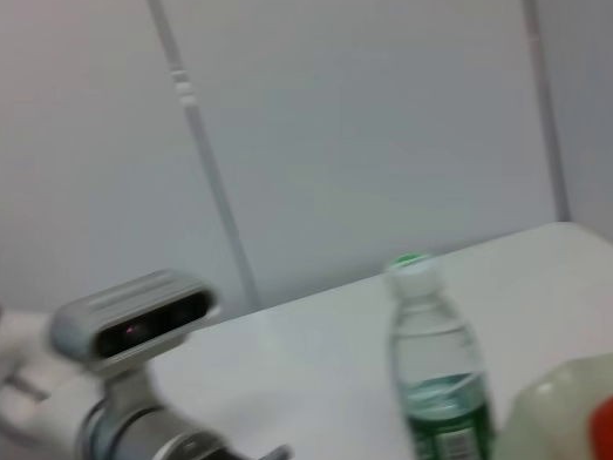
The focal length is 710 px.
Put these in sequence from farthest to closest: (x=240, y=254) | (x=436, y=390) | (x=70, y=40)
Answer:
(x=240, y=254) → (x=70, y=40) → (x=436, y=390)

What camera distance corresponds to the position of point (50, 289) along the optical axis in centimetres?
83.4

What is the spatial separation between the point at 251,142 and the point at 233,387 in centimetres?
27.8

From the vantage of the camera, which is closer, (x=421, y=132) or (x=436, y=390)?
(x=436, y=390)

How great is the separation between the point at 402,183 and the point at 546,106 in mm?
191

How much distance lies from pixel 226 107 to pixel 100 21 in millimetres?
156

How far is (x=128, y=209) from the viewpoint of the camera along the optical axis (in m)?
0.82

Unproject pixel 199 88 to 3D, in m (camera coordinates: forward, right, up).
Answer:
(0.787, -0.118, 0.156)

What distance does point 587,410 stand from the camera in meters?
0.49

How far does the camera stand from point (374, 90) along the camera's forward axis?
809 millimetres

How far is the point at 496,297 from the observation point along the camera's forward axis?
2.440ft

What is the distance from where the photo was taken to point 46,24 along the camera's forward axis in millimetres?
743

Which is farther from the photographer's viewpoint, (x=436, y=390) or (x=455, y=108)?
(x=455, y=108)

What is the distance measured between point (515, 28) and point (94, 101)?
0.47m

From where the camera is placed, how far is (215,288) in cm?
86.3

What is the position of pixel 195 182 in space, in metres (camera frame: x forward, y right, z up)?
(0.820, -0.128, 0.055)

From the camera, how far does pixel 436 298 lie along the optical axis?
1.437 ft

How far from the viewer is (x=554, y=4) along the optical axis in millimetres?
753

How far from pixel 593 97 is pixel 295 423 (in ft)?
1.48

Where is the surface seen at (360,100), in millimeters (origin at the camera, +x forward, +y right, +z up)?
(811, 62, 149)

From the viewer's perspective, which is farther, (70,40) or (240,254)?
(240,254)

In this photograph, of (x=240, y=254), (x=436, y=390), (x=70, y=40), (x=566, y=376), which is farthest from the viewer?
(x=240, y=254)

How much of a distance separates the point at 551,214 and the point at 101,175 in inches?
21.40
